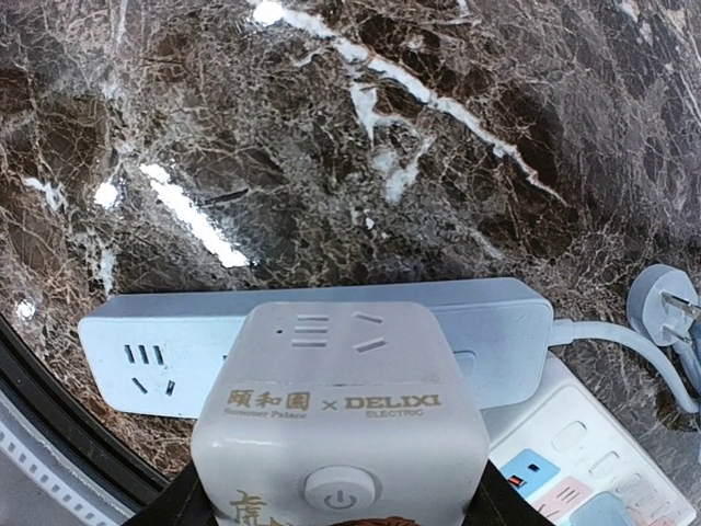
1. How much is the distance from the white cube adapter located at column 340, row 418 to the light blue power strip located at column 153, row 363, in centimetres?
8.8 cm.
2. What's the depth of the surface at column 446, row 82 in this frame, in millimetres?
117 mm.
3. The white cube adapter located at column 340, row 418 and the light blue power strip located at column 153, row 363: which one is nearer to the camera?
The white cube adapter.
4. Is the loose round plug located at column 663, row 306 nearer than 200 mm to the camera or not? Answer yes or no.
Yes.
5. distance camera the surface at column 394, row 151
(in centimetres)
12.5 cm.
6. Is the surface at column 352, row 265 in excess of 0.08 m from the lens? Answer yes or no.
Yes.
